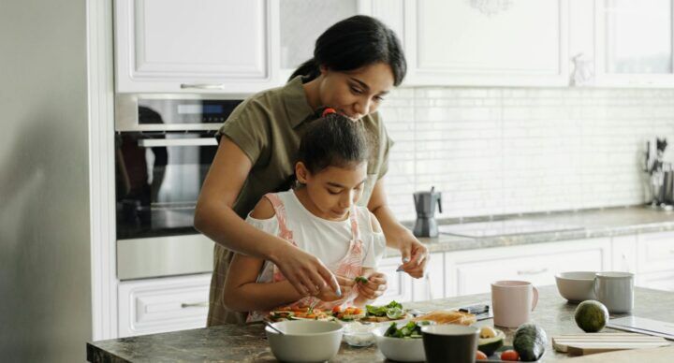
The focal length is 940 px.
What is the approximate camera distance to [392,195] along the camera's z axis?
4453mm

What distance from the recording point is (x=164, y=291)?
3479mm

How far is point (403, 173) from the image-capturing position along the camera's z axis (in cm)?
450

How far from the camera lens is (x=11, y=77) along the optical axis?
3.12 meters

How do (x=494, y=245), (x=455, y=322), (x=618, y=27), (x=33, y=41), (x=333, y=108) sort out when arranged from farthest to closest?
(x=618, y=27)
(x=494, y=245)
(x=33, y=41)
(x=333, y=108)
(x=455, y=322)

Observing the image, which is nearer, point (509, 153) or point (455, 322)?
point (455, 322)

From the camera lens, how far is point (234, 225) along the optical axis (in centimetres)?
206

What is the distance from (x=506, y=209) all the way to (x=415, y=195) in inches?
36.1

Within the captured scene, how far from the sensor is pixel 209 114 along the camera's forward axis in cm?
360

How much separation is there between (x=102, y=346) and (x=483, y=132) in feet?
10.4

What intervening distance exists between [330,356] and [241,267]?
0.49 m

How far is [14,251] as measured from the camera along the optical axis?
3.15 m

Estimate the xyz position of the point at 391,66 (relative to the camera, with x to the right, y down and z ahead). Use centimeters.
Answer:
(13, -27, 221)

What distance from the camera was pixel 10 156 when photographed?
3.13 m

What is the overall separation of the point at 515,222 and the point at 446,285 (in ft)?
3.02

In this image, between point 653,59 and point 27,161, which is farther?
point 653,59

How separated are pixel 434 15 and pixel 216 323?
84.0 inches

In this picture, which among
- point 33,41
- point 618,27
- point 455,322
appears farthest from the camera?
point 618,27

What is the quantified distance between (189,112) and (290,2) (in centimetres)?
64

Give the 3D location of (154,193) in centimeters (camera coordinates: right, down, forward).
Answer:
(-68, 4, 353)

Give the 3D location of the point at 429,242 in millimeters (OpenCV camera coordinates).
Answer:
(376, 250, 3838)

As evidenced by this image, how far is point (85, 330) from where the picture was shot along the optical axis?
329 cm
